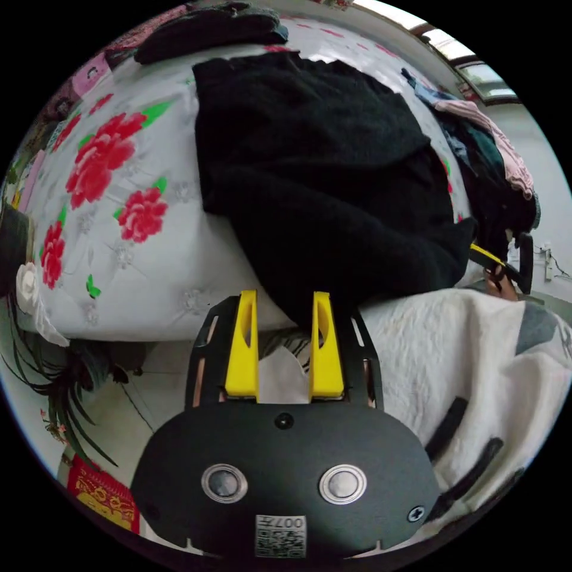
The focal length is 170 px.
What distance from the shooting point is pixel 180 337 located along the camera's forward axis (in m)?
0.215

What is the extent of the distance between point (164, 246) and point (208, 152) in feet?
0.476

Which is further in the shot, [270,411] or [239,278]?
[239,278]

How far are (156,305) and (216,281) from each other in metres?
0.097

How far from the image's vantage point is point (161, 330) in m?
0.201

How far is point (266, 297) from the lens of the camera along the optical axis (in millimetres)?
225

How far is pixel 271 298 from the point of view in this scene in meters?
0.226

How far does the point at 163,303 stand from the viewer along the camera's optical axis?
19.1 cm

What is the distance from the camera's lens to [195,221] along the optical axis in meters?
0.192

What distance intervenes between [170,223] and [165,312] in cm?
12.3

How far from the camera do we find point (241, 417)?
0.151 feet

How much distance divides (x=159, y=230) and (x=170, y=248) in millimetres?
33

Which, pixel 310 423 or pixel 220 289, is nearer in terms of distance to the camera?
pixel 310 423

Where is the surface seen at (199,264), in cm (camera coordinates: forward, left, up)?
(19.7, 11.4, 3.5)

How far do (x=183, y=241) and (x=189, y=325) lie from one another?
0.375ft

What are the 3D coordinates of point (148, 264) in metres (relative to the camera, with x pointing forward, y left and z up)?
(0.179, 0.189, 0.037)

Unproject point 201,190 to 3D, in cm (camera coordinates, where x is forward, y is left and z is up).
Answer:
(19.0, 12.1, 13.9)

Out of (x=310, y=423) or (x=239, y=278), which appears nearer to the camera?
(x=310, y=423)

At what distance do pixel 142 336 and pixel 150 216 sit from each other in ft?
0.608

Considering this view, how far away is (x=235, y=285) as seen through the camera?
0.211 metres

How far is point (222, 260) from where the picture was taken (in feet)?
0.670
